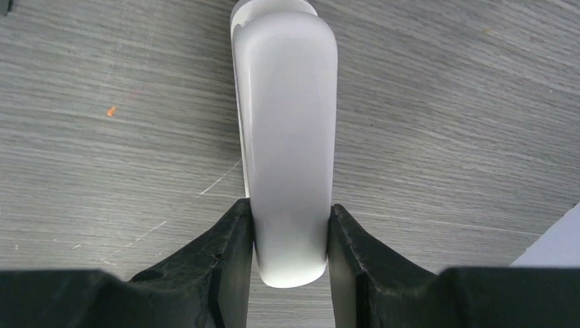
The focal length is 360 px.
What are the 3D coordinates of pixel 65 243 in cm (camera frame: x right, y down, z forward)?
(-11.1, 3.9, 17.6)

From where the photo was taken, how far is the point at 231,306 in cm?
9.3

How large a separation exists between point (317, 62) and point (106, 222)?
0.444ft

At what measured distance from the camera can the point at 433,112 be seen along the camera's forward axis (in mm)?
165

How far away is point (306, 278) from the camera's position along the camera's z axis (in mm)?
138

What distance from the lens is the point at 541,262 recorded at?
27.0cm

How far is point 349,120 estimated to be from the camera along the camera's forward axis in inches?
6.27

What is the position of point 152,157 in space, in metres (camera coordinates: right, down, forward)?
(-0.059, -0.003, 0.154)

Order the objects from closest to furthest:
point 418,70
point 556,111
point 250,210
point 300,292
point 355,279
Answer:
1. point 355,279
2. point 250,210
3. point 418,70
4. point 556,111
5. point 300,292

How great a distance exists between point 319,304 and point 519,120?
17.6 cm

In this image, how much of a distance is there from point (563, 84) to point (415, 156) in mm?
78

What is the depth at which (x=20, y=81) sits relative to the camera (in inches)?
4.92

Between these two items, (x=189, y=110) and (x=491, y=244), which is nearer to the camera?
(x=189, y=110)

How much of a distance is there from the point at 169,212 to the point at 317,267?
0.268ft

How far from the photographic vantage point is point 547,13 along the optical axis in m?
0.143

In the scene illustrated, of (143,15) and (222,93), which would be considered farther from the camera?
(222,93)

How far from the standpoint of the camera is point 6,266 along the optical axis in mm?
177

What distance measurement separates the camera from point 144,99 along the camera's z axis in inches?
5.39

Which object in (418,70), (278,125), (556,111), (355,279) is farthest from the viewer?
(556,111)

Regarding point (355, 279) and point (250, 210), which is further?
point (250, 210)

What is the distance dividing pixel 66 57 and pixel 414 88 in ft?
0.445

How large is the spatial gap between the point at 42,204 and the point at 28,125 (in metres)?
0.042

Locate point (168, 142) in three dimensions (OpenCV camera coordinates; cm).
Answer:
(-5.1, -0.9, 15.0)
